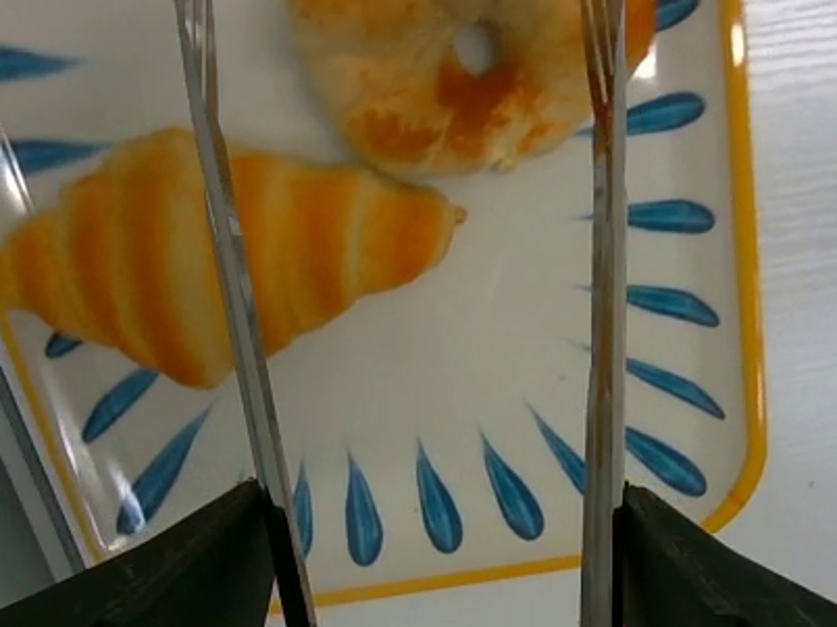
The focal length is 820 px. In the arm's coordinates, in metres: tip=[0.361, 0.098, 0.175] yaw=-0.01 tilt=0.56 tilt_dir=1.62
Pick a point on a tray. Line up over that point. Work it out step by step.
Tray: pixel (17, 13)
Going straight down, the gripper lands at: (476, 319)
Error right in the image ≈ -0.148 m
Error up in the image ≈ 0.105 m
Image right, in the arm's axes = (cos(yaw), sin(yaw)) = (cos(-0.01), sin(-0.01)) = (1.000, -0.010)
Image up, in the arm's axes = (-sin(yaw), cos(yaw)) = (0.010, 1.000)
Move = error right · image right + error up · image up = -0.148 · (1.000, -0.010) + 0.105 · (0.010, 1.000) = (-0.147, 0.106) m
New position = tip + move = (0.361, 0.098) + (-0.147, 0.106) = (0.214, 0.204) m
Distance to move = √((-0.147)² + 0.106²) = 0.181 m
Lined up to begin with (within 0.02 m)? 0.181 ≥ 0.02, so no
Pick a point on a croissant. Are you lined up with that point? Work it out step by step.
Croissant: pixel (113, 265)
Going straight down, the gripper lands at: (476, 319)
Error right in the image ≈ -0.118 m
Error up in the image ≈ 0.026 m
Image right, in the arm's axes = (cos(yaw), sin(yaw)) = (cos(-0.01), sin(-0.01)) = (1.000, -0.010)
Image up, in the arm's axes = (-sin(yaw), cos(yaw)) = (0.010, 1.000)
Move = error right · image right + error up · image up = -0.118 · (1.000, -0.010) + 0.026 · (0.010, 1.000) = (-0.118, 0.027) m
New position = tip + move = (0.361, 0.098) + (-0.118, 0.027) = (0.243, 0.125) m
Distance to move = √((-0.118)² + 0.027²) = 0.121 m
Lined up (within 0.02 m)? 0.121 ≥ 0.02, so no
